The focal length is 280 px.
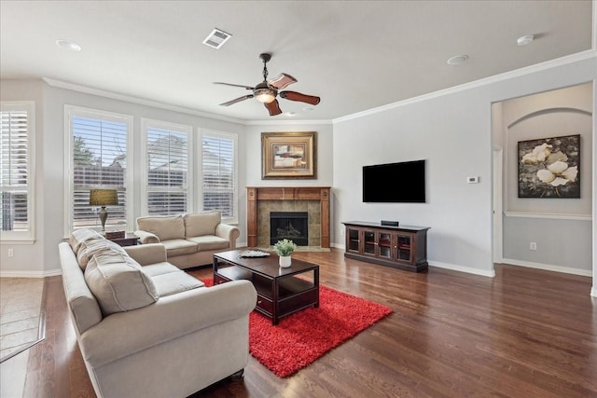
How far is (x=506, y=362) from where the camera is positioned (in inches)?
81.6

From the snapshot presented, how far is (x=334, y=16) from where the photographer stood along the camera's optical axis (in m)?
2.64

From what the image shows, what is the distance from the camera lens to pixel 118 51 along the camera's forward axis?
3324 millimetres

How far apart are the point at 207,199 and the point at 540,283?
5769 millimetres

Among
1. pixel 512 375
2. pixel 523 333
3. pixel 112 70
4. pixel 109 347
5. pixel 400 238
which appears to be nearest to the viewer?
pixel 109 347

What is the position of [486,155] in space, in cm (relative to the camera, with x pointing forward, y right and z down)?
(417, 278, -65)

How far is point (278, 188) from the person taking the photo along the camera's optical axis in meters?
6.29

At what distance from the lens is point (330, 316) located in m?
2.79

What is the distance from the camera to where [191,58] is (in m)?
3.48

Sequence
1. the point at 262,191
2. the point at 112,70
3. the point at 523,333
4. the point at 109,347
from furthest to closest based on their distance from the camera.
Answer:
the point at 262,191 → the point at 112,70 → the point at 523,333 → the point at 109,347

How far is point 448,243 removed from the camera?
4.60m

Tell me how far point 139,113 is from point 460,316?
570cm

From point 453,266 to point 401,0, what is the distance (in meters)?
3.85

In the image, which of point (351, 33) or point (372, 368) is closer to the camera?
point (372, 368)

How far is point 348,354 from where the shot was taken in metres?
2.18

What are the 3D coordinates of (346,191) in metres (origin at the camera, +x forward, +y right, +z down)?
(6.20, 1.06, -0.16)

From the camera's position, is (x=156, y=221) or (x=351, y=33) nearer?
(x=351, y=33)

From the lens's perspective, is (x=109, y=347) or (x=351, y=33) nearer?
(x=109, y=347)

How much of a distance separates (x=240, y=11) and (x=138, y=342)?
271cm

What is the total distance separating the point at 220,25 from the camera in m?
2.79

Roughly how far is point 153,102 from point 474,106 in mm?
5415

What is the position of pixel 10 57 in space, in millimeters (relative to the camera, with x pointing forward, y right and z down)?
(3473, -3546, -1747)

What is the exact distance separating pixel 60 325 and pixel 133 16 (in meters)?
2.99
